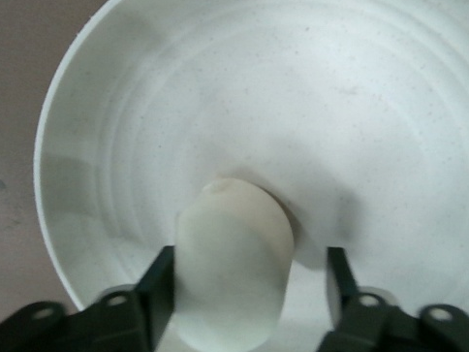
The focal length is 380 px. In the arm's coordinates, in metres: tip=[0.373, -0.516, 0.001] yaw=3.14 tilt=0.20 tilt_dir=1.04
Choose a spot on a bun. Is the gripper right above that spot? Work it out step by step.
Bun: pixel (235, 269)
Going straight down, the gripper lands at: (252, 279)
Offset right in the image ≈ -0.001 m
Offset up in the image ≈ 0.023 m
Image right, in the arm's axes = (cos(yaw), sin(yaw)) = (cos(3.14), sin(3.14)) = (-1.000, 0.002)
Image up, in the arm's axes = (-sin(yaw), cos(yaw)) = (-0.002, -1.000)
Move = offset right * image right + offset up * image up = -0.001 * (-1.000, 0.002) + 0.023 * (-0.002, -1.000) = (0.001, -0.023) m
New position = tip + move = (0.373, -0.516) + (0.001, -0.023) = (0.374, -0.539) m
Length of the move = sqrt(0.001^2 + (-0.023)^2) = 0.023 m
Lined up (within 0.02 m)? 0.023 >= 0.02, so no
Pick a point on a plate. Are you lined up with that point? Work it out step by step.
Plate: pixel (352, 75)
Going straight down, the gripper lands at: (252, 279)
Offset right in the image ≈ 0.040 m
Offset up in the image ≈ 0.088 m
Image right, in the arm's axes = (cos(yaw), sin(yaw)) = (cos(3.14), sin(3.14)) = (-1.000, 0.002)
Image up, in the arm's axes = (-sin(yaw), cos(yaw)) = (-0.002, -1.000)
Move = offset right * image right + offset up * image up = 0.040 * (-1.000, 0.002) + 0.088 * (-0.002, -1.000) = (-0.040, -0.088) m
New position = tip + move = (0.373, -0.516) + (-0.040, -0.088) = (0.333, -0.604) m
Length of the move = sqrt((-0.040)^2 + (-0.088)^2) = 0.097 m
Lined up (within 0.02 m)? 0.097 >= 0.02, so no
